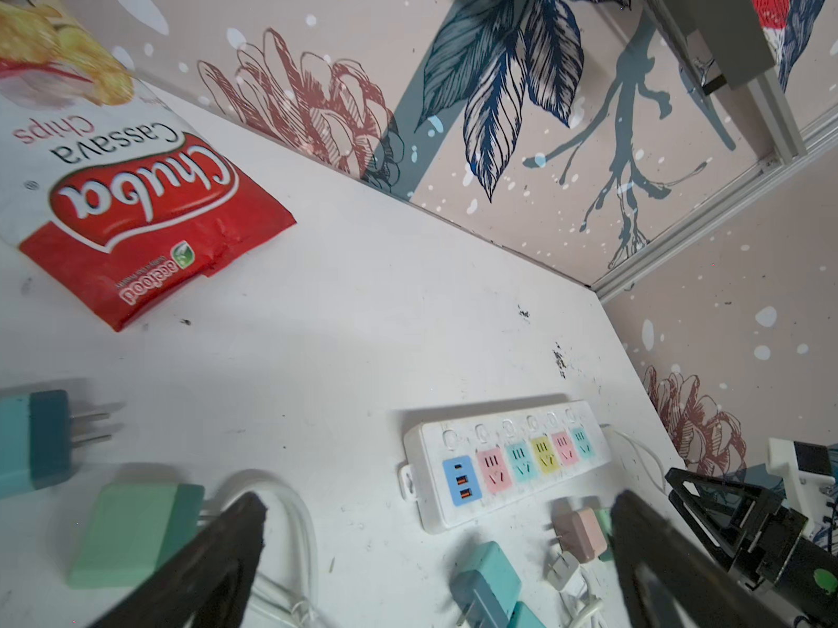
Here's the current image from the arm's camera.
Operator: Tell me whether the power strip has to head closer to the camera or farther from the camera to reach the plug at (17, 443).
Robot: closer
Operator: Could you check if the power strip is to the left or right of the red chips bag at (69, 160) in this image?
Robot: right
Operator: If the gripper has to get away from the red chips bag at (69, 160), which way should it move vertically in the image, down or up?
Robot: down
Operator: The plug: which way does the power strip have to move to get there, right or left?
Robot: left
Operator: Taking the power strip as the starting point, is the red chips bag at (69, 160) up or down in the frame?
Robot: up
